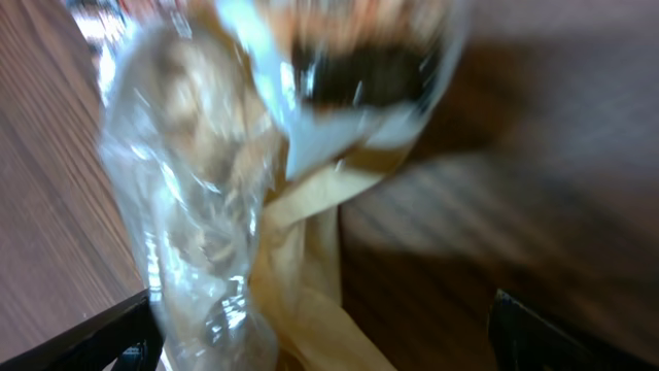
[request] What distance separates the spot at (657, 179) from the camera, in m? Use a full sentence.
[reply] Along the camera's viewing axis, the spot at (657, 179) is 0.084 meters out.
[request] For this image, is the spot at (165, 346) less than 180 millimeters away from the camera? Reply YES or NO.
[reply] YES
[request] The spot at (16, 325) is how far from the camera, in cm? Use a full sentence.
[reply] The distance from the camera to the spot at (16, 325) is 23.5 centimeters.
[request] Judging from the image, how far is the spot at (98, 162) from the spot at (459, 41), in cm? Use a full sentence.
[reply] The real-world distance between the spot at (98, 162) and the spot at (459, 41) is approximately 18.0 centimeters.
